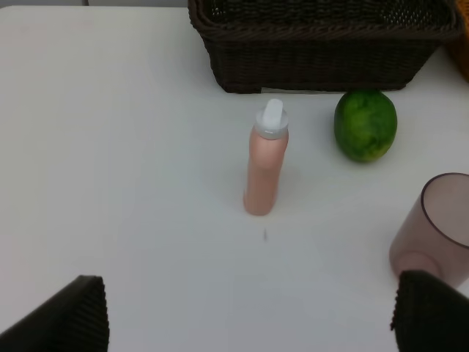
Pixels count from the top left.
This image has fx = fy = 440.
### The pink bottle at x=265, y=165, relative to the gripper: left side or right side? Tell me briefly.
The answer is right.

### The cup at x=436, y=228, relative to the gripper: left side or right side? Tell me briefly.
The answer is right.

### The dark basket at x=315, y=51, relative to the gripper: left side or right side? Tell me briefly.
The answer is right.

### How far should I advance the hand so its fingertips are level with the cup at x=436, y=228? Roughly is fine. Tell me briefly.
178 millimeters along the approach axis.

